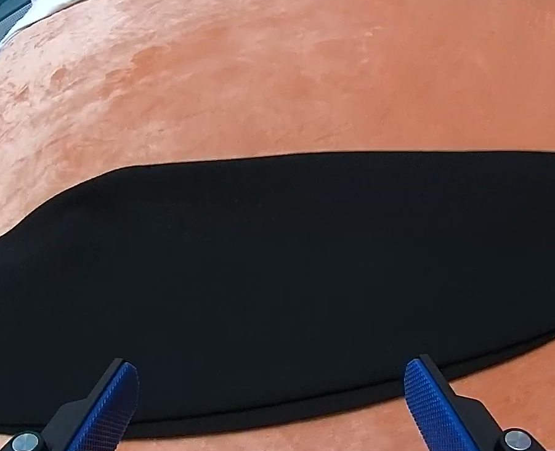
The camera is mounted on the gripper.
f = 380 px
Of the point at x=144, y=291 and the point at x=95, y=192, which one is farther from the camera?
Answer:
the point at x=95, y=192
Of the point at x=395, y=16 and the point at x=430, y=121, which one is farther from the camera?
Answer:
the point at x=395, y=16
Of the point at x=47, y=121 and the point at x=512, y=184, which one is farther from the camera?
Answer:
the point at x=47, y=121
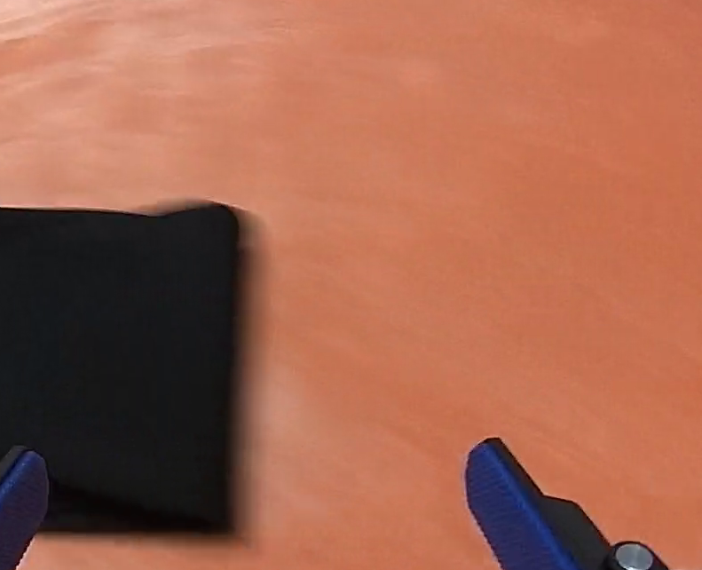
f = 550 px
Of the point at x=667, y=178 and the point at x=120, y=55, which one is farther from the camera?
Answer:
the point at x=120, y=55
Of the point at x=599, y=13 and the point at x=556, y=371, which one is farther from the camera?
Answer:
the point at x=599, y=13
Of the point at x=51, y=562 and the point at x=601, y=398, which one is farther from the camera?
Answer:
the point at x=601, y=398
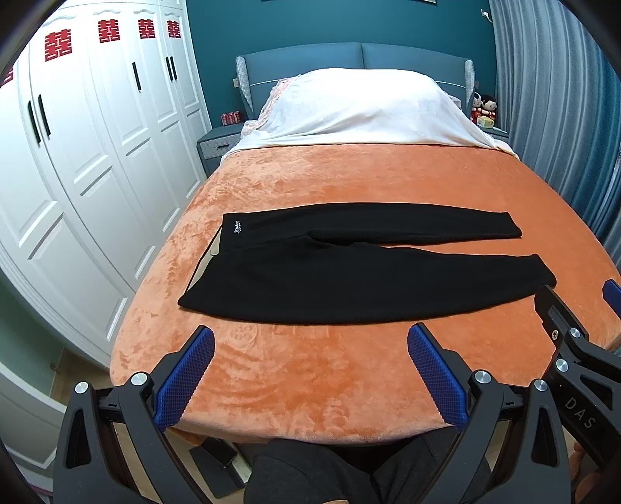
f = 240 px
Of the point at x=387, y=288 and the point at x=346, y=129, which one is farther from the camera?
Answer:
the point at x=346, y=129
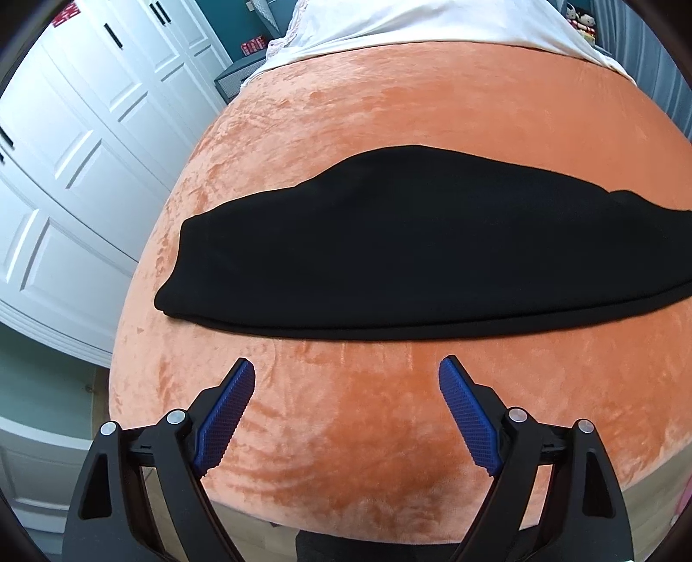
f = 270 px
Of the point at x=198, y=281 and the point at x=373, y=69, which one is farther from the camera?
Answer:
the point at x=373, y=69
